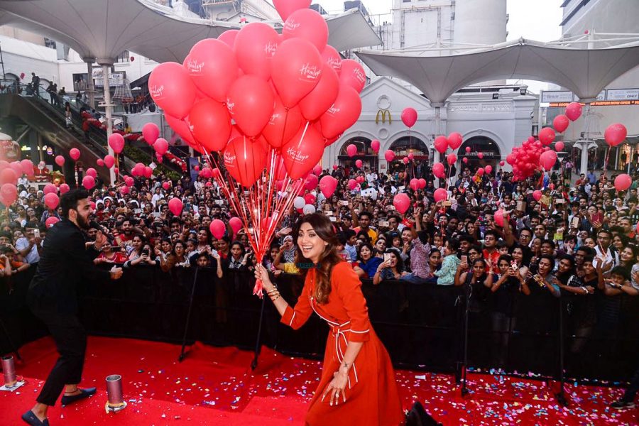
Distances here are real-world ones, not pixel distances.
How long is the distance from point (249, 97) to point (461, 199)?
347 inches

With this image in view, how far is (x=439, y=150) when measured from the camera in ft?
41.0

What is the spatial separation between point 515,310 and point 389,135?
23.3m

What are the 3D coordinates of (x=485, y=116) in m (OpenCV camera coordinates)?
(9.81, -5.69, 26.09)

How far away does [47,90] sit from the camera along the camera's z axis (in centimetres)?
2059

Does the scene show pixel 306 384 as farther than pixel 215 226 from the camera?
No

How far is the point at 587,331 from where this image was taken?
4527 mm

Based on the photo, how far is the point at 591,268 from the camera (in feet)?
15.6

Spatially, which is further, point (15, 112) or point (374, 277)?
point (15, 112)

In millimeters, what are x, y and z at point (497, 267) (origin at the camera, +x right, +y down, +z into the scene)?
(2329, 711, 5773)

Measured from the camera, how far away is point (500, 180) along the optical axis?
20984 millimetres

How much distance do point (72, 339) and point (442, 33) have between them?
1888 inches

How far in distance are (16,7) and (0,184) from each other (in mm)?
10608

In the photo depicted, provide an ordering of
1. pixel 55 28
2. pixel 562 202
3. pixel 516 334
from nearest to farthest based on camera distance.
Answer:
pixel 516 334
pixel 562 202
pixel 55 28

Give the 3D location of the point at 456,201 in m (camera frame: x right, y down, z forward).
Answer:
(3.93, -0.34, 12.69)

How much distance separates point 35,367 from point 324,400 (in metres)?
4.22

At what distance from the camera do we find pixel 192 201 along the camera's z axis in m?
13.6

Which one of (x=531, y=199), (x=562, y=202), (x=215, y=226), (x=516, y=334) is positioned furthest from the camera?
(x=531, y=199)

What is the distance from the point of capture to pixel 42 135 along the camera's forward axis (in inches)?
784

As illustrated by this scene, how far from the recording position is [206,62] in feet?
12.9

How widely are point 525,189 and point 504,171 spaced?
9.70m

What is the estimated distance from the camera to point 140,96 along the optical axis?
29.5 metres
